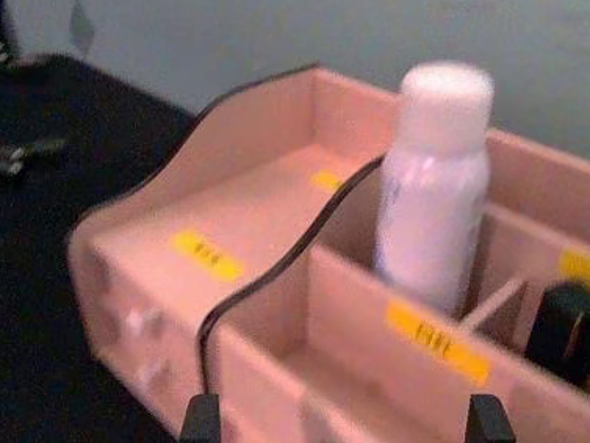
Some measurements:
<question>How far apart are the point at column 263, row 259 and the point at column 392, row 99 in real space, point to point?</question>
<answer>0.13 m</answer>
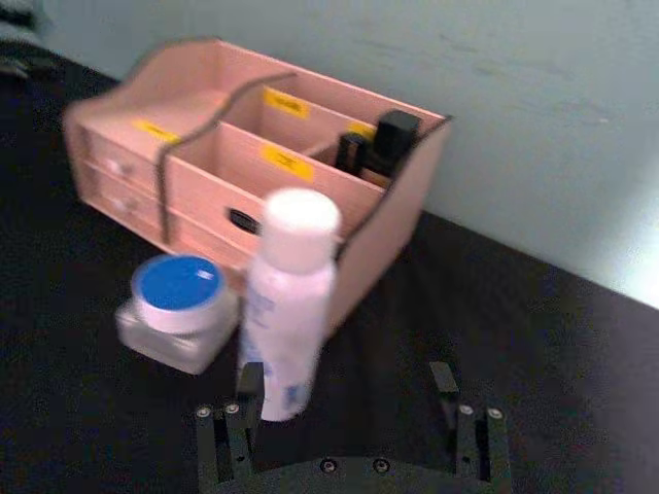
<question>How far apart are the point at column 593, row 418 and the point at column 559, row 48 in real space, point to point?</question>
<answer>0.32 m</answer>
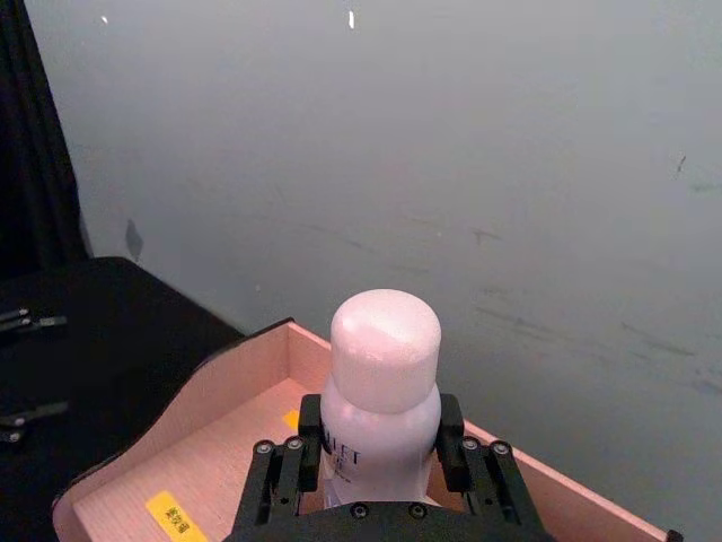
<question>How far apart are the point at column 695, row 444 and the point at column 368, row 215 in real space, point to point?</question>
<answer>0.28 m</answer>
